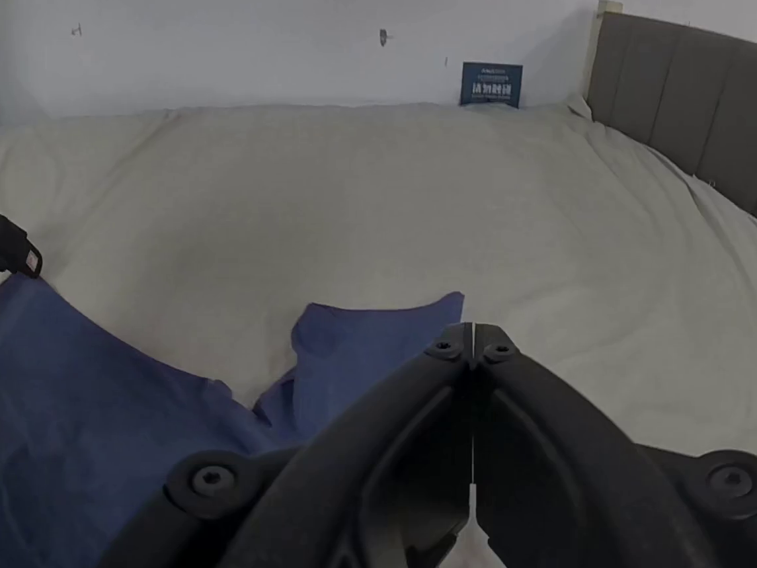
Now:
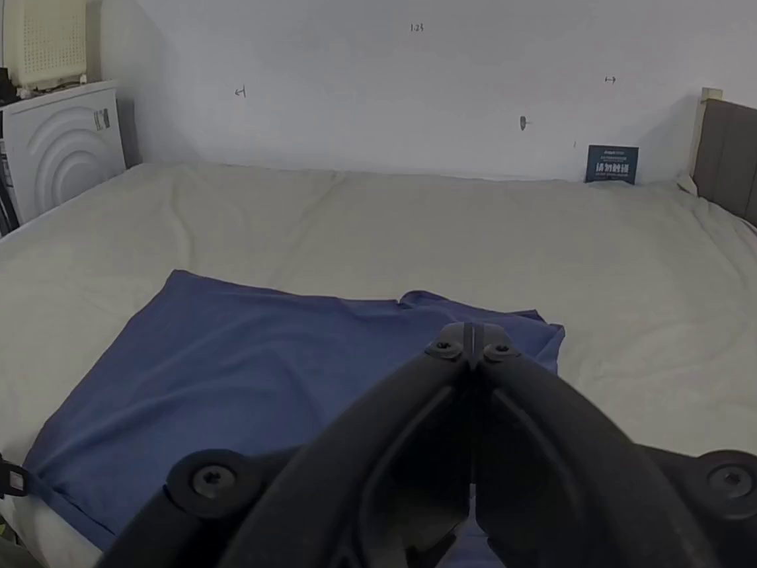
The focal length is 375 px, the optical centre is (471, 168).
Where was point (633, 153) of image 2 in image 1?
[516, 71]
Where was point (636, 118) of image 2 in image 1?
[519, 33]
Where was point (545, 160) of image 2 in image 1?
[412, 81]
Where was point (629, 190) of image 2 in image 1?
[512, 114]
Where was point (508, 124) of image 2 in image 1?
[367, 41]
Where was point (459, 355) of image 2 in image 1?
on the gripper
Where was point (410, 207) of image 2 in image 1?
[239, 144]
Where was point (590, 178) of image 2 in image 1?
[465, 101]
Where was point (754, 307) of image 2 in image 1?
[672, 259]
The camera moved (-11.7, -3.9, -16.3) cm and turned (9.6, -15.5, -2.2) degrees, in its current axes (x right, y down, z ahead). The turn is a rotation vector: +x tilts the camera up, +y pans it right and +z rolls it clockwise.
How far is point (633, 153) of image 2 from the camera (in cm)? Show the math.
Match in image 1: (516, 71)
Lens distortion: too large to triangulate
Depth ≈ 118.1 cm
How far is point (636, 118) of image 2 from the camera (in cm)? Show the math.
Match in image 1: (519, 33)
Lens distortion: too large to triangulate
Depth ≈ 115.0 cm
